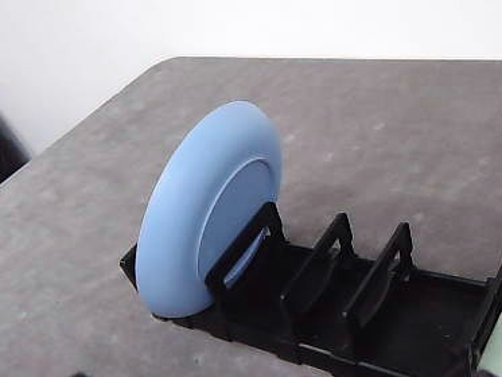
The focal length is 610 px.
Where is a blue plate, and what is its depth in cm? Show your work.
Pixel: (222, 173)
Opposite edges: (145, 303), (263, 114)
Apparent size = sqrt((263 - 145)**2 + (303 - 114)**2) = 223 px
Physical size ~ 18.3 cm
Depth = focal length * physical size / apparent size = 610 * 18.3 / 223 = 50.1 cm
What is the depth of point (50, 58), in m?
1.364
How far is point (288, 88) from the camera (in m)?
0.886
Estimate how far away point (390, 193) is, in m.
0.638
